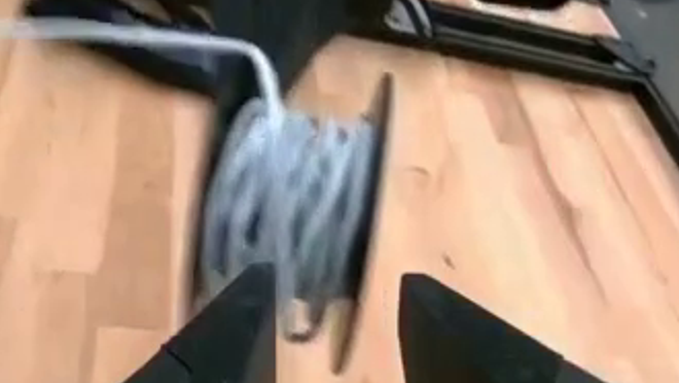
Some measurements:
Operator: How far off is the point at (521, 353) from whoever took this picture? (in cm) Digits only.
Robot: 7.9
Operator: The point at (630, 21) further away than the point at (70, 295)? Answer yes or no.
Robot: yes
Operator: How far back from the lens is the point at (455, 266)? (in cm) Digits only.
Robot: 53.0
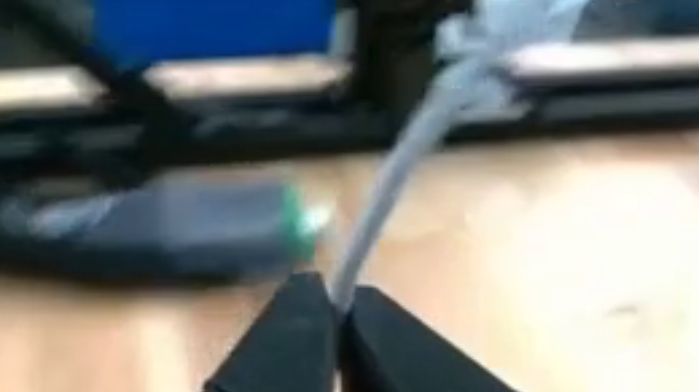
Operator: How far off is the point at (12, 339) from whoever took this picture? (in cm) Digits only.
Robot: 34.6
Operator: The point at (436, 63) further away than the point at (20, 296)? Answer yes or no.
Robot: yes
Operator: How far back from the lens is the point at (654, 25)? (in cm) Digits only.
Robot: 200.6
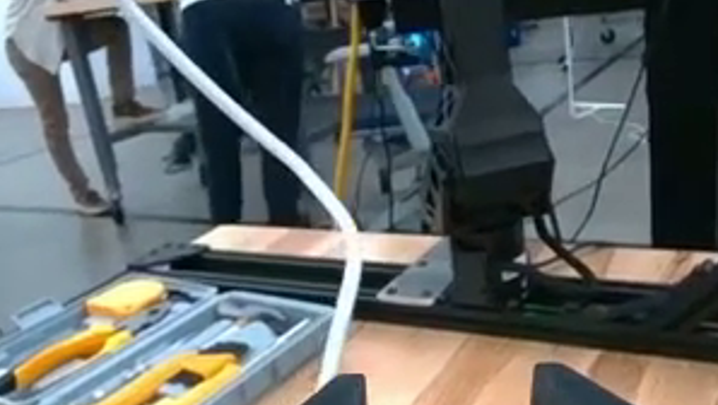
Operator: How far off is the point at (261, 273) from whoever took this picture? (in cm) Digits only.
Robot: 75.2
Operator: The point at (54, 362) further away than the point at (83, 109)? Answer yes or no.
Robot: no
Operator: How far back from the lens is the point at (232, 276)? (in cm) Digits only.
Robot: 75.1
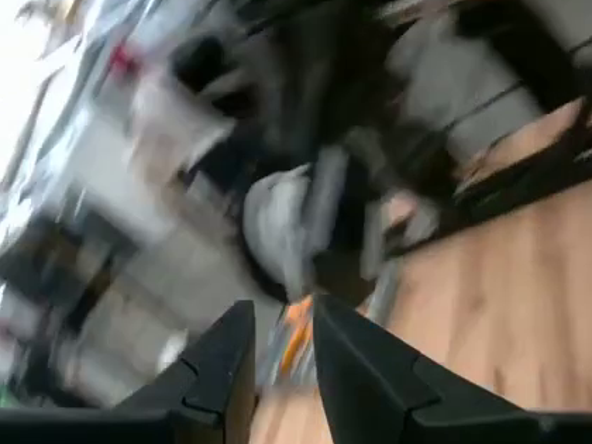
Operator: How far off is the point at (333, 34) from whoever took this picture? (in cm) Digits only.
Robot: 21.0
Operator: The point at (47, 236) further away than the point at (451, 247)? Answer yes or no.
Robot: yes
Operator: How far back from the lens is the point at (510, 258)? (in cm) Digits only.
Robot: 57.6
